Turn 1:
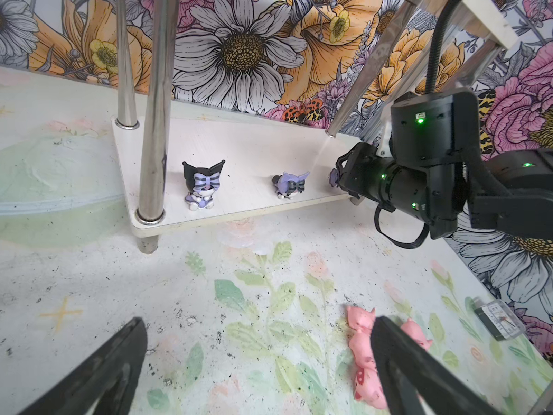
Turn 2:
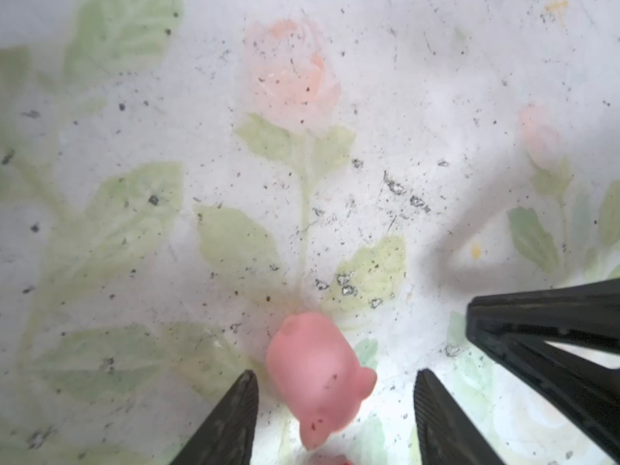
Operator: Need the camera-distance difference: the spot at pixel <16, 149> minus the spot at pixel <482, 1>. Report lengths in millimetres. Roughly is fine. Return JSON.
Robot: {"answer_mm": -56}
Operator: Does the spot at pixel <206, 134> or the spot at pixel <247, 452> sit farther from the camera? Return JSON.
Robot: {"answer": "spot at pixel <206, 134>"}
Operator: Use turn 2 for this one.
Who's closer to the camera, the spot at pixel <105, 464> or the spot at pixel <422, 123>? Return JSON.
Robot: {"answer": "spot at pixel <105, 464>"}
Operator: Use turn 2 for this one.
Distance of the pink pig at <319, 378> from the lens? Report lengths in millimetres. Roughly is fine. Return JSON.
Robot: {"answer_mm": 103}
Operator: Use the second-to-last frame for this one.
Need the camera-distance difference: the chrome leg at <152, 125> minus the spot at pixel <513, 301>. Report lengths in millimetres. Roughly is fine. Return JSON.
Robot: {"answer_mm": -449}
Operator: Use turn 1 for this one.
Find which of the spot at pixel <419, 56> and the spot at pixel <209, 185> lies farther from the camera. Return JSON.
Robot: {"answer": "spot at pixel <419, 56>"}
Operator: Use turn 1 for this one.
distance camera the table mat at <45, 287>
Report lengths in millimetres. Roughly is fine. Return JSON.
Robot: {"answer_mm": 225}
